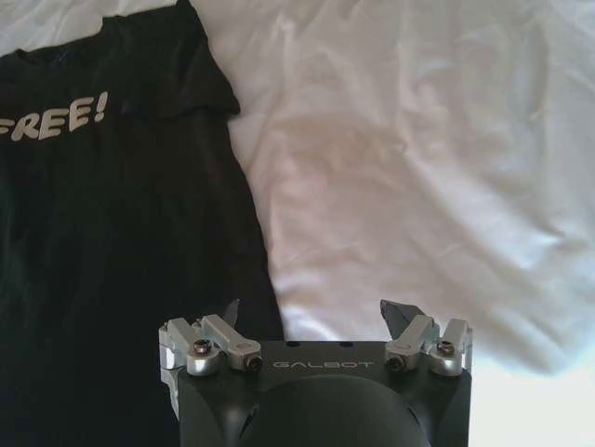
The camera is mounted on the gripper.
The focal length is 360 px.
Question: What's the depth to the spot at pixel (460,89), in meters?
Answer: The depth is 0.359 m.

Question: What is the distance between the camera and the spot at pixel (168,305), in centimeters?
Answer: I'd estimate 30.1 cm.

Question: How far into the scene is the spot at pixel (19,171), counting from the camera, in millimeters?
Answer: That's 431 mm.

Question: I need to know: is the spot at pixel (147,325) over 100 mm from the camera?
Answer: yes

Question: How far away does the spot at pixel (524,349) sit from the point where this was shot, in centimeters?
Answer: About 24.4 cm from the camera.

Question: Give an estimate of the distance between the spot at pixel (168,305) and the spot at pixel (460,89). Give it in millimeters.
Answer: Straight line: 341 mm.

